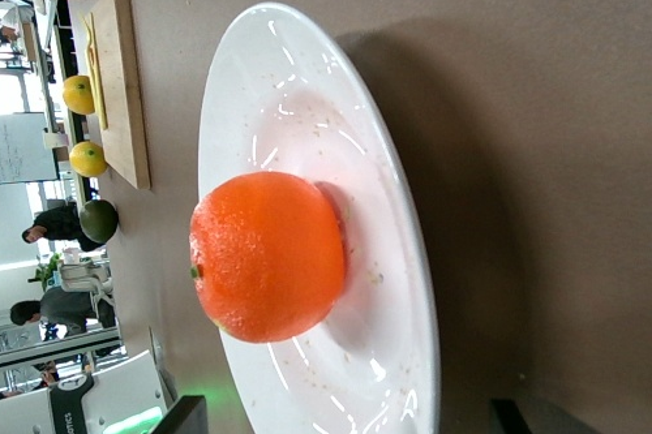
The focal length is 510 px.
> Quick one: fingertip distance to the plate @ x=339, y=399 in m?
0.080m
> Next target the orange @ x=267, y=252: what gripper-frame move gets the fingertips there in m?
left 0.034m / up 0.047m / forward 0.035m
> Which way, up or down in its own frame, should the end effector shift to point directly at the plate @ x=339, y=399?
down
